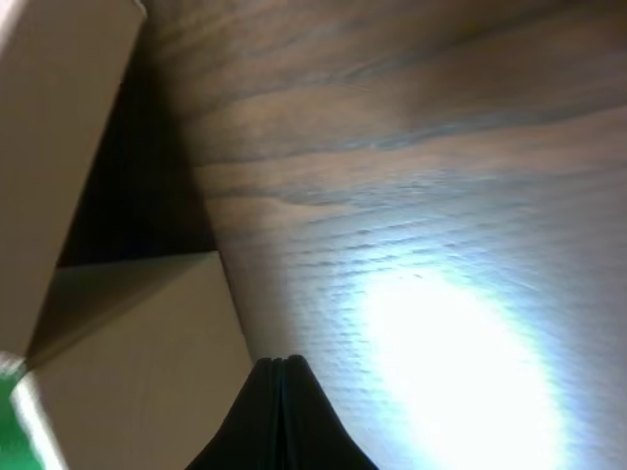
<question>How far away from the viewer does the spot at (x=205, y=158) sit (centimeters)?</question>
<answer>17.8</answer>
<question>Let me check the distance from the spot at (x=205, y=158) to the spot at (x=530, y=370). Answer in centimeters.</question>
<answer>15.0</answer>
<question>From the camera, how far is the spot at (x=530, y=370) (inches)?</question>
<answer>6.2</answer>
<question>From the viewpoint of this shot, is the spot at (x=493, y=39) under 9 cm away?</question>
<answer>No.</answer>
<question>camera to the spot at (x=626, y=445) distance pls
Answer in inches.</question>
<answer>6.1</answer>
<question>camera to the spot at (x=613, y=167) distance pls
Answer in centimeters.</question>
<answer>12.9</answer>
